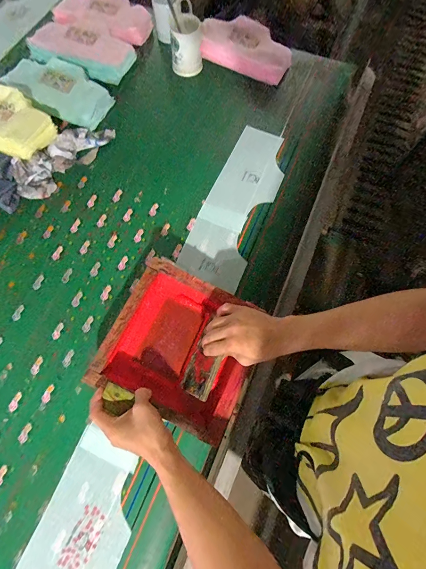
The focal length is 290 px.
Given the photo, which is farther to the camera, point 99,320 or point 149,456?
point 99,320

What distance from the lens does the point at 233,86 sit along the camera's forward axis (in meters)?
0.855

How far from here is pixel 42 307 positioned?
62.5 centimetres

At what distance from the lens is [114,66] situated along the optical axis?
78.9 cm

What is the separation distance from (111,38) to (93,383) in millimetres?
935

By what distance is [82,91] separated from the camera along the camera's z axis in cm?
76.4

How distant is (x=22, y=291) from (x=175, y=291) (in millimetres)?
352

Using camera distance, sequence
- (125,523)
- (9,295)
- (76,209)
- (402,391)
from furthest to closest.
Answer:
(76,209) > (9,295) > (125,523) > (402,391)

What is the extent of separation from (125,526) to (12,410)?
11.82 inches

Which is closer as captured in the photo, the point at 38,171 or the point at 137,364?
the point at 137,364

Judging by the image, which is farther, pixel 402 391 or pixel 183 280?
pixel 183 280

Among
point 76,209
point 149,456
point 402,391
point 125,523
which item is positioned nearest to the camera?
point 402,391

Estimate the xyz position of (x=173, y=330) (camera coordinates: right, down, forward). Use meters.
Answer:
(-0.078, 0.089, 0.564)

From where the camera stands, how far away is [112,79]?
0.796 metres

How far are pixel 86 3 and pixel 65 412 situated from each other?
114.4 centimetres

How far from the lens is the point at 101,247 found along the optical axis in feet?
2.185

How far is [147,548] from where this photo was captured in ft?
1.651

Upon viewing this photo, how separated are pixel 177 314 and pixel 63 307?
0.261 m

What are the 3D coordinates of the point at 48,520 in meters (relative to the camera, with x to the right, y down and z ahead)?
(-0.290, 0.414, 0.506)

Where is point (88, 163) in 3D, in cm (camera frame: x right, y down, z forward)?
(-31.4, -30.5, 72.6)

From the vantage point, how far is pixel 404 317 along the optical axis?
1.335 ft

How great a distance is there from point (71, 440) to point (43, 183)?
0.586m

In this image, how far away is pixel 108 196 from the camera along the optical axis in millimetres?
708
